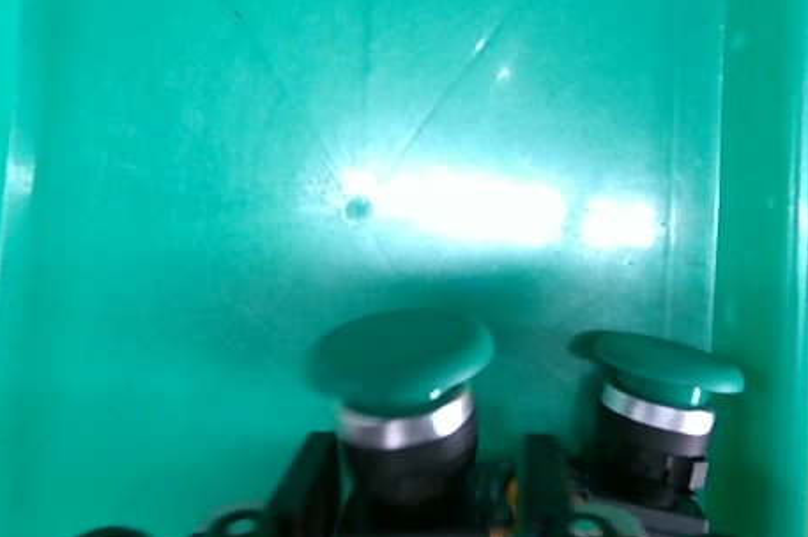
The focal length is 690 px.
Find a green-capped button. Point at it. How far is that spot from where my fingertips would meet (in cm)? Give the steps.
Where the fingertips would meet: at (434, 474), depth ≈ 16.4 cm
Green-capped button: at (391, 363), depth ≈ 13.9 cm
Ahead = object depth - fingertip depth = 13.9 - 16.4 = -2.5 cm
Right of the fingertips ≈ -0.7 cm
Down from the fingertips ≈ -3.2 cm
Distance = √(ahead² + right² + down²) = √((-2.5)² + (-0.7)² + (-3.2)²) = 4.1 cm
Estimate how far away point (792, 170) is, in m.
0.18
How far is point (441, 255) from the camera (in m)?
0.20
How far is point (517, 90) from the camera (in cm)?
20.1
